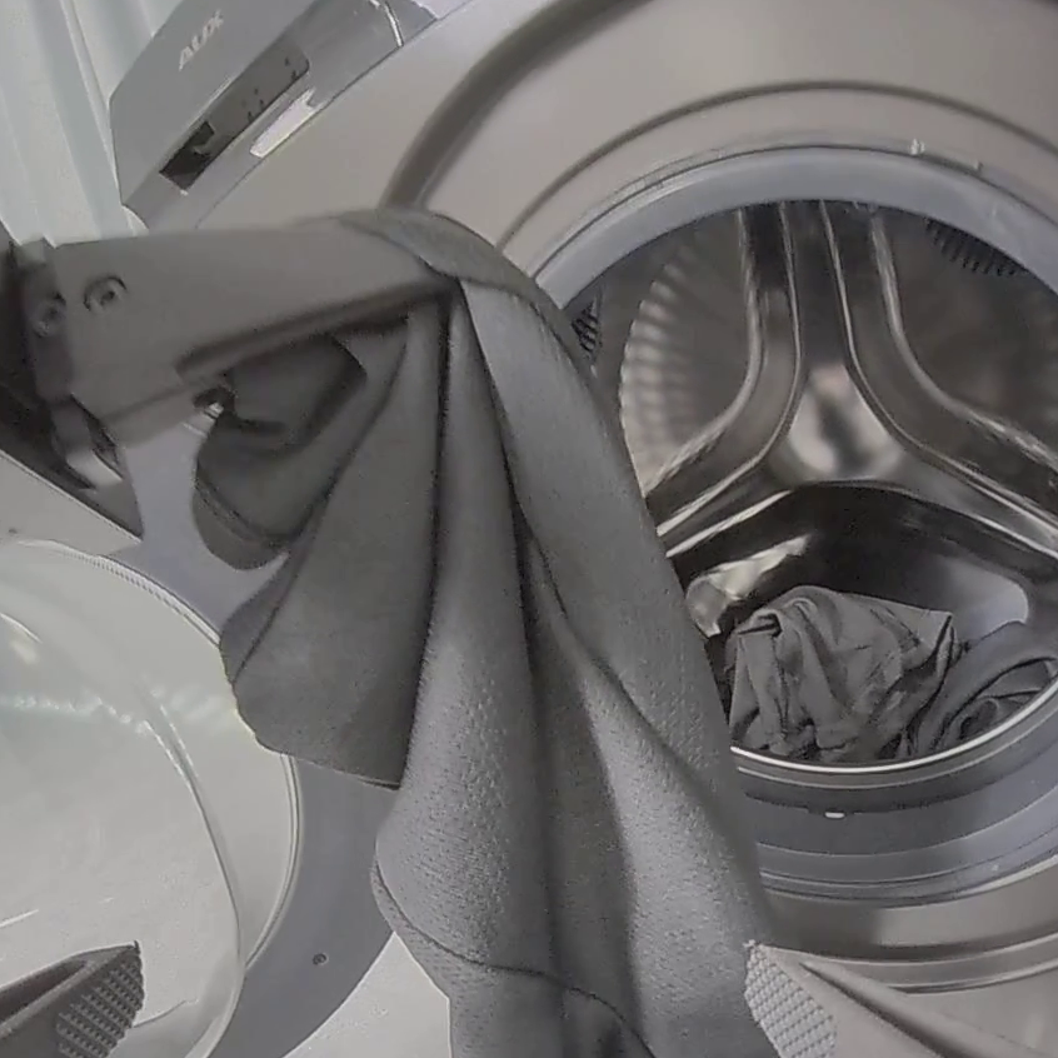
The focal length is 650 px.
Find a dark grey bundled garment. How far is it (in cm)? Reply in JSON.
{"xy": [474, 632], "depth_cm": 11.6}
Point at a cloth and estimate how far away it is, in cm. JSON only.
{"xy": [833, 679], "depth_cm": 36.6}
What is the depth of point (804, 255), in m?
0.39
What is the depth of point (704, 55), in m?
0.16
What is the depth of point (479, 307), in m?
0.11
